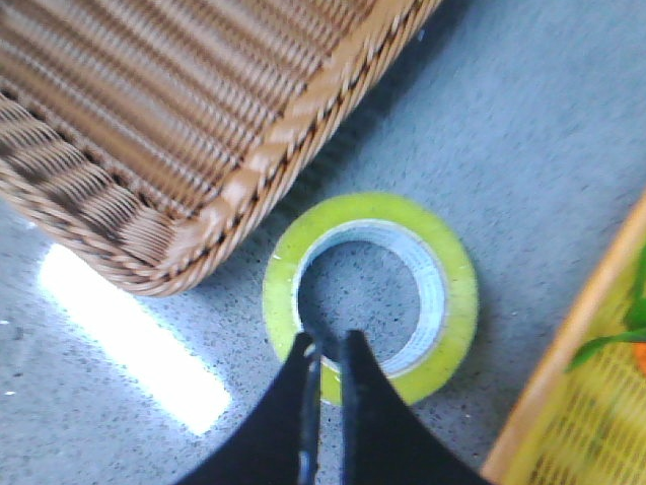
[INFO] viewer distance to the spot at x=460, y=118 (cm): 32.2
[INFO] estimated depth of the spot at x=146, y=463 (cm): 27.9
[INFO] distance from camera to the spot at x=497, y=263 (cm): 30.8
[INFO] the spot at x=593, y=57 z-depth (cm): 33.4
[INFO] viewer distance to the spot at x=156, y=232 (cm): 27.1
[INFO] estimated depth of the spot at x=573, y=63 (cm): 33.3
[INFO] camera depth of the spot at x=593, y=209 (cm): 31.7
